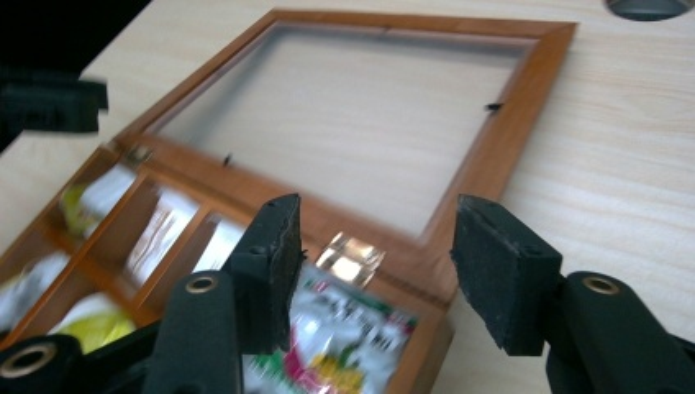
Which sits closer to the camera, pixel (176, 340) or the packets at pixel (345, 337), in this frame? pixel (176, 340)
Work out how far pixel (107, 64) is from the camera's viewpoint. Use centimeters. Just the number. 43
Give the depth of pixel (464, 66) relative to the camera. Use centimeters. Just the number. 24
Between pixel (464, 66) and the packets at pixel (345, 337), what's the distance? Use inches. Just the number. 8
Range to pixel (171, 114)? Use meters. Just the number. 0.27
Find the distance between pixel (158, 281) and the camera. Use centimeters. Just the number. 17
